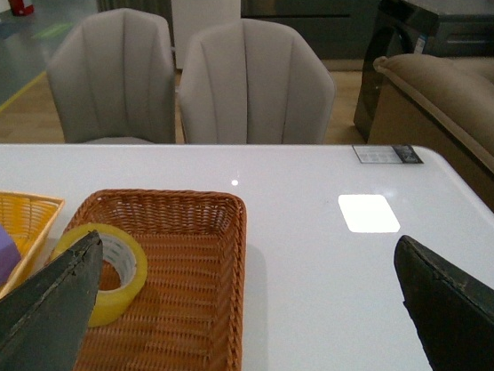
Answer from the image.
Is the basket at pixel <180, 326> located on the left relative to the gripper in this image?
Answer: yes
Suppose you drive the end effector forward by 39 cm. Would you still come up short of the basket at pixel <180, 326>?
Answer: no
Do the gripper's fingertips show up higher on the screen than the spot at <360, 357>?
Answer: yes
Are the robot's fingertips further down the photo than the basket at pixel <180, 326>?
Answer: no
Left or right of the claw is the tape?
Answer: left
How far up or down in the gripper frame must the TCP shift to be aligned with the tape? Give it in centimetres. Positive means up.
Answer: -25.9
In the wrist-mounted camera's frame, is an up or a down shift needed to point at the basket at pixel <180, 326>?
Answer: down
